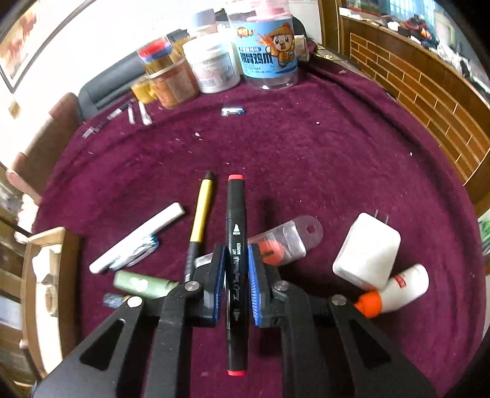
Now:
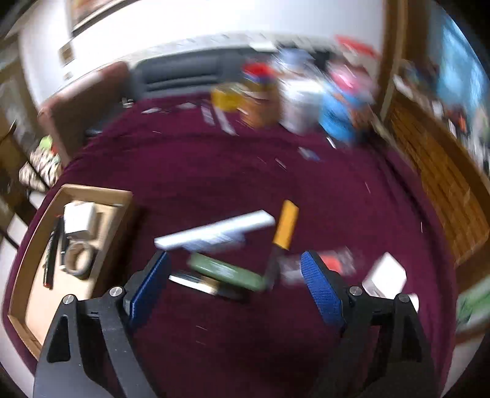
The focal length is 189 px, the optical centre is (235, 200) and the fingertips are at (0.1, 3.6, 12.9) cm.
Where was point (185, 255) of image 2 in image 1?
[112, 275]
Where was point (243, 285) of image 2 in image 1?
[153, 296]
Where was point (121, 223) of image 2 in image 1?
[62, 259]
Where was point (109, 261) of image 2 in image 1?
[67, 297]
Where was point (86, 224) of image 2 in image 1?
[49, 268]
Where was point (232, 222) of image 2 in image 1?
[145, 226]
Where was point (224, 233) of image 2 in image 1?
[139, 240]
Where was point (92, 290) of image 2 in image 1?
[59, 326]
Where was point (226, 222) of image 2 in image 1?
[141, 228]
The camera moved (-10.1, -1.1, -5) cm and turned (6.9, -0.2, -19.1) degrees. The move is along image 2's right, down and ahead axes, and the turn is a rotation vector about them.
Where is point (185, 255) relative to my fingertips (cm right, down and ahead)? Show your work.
In image 1: (112, 275)
Lens distortion: too large to triangulate
Depth by eye: about 21.3 cm
Right of the camera: about -5.9 cm
Down from the camera: about 6.5 cm
From the fingertips = (right, down, depth) - fingertips = (-5.9, 6.5, 21.3) - (0.1, 3.6, 12.9) = (-6.0, 2.9, 8.4) cm
Would closing now pinch that exact spot? no
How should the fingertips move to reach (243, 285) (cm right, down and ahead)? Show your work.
In image 1: (153, 296)
Lens distortion: too large to triangulate
Depth by eye: about 17.8 cm
Right of the camera: about 0.8 cm
Down from the camera: about 8.5 cm
From the fingertips = (right, down, depth) - fingertips = (0.8, 8.5, 17.8) - (0.1, 3.6, 12.9) = (0.7, 4.9, 4.9) cm
Would closing now pinch that exact spot? no
